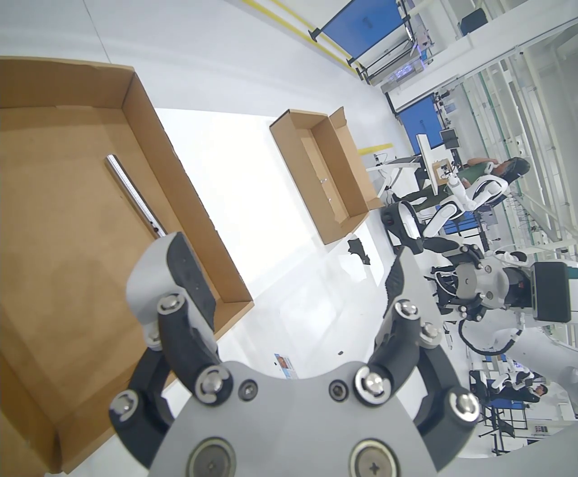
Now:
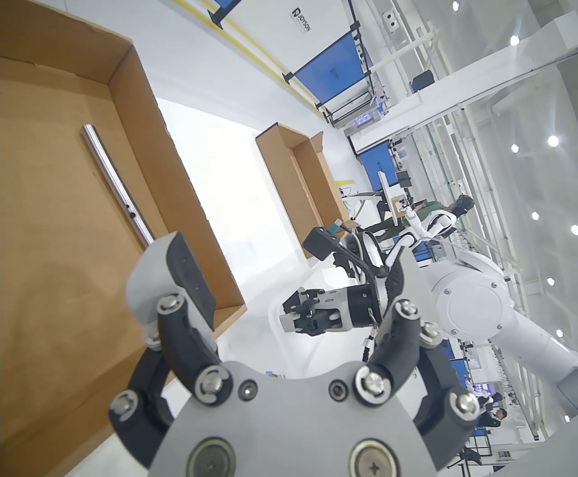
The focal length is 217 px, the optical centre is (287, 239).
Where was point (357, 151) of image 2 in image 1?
[397, 109]
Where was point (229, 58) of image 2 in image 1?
[249, 24]
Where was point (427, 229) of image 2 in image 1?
[472, 198]
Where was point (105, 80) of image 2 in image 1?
[119, 105]
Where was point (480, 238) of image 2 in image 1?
[538, 204]
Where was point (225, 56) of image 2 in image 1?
[244, 22]
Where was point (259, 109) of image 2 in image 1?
[284, 76]
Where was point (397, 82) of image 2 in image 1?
[444, 24]
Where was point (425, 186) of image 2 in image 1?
[477, 145]
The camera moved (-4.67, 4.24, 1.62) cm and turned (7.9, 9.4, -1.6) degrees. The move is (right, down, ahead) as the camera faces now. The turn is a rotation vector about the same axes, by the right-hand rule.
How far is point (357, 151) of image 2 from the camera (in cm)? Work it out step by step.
Match in image 1: (397, 109)
Lens distortion: small
With the camera's turn undone = (397, 109) rotated by (-7.9, -9.4, 1.6) degrees = (353, 156)
Parallax in y = 156 - 151 = 5 px, too small to triangulate
Depth by eye ≈ 453.2 cm
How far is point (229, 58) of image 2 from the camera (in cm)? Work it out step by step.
Match in image 1: (249, 24)
Lens distortion: too large to triangulate
Depth by eye ≈ 177.5 cm
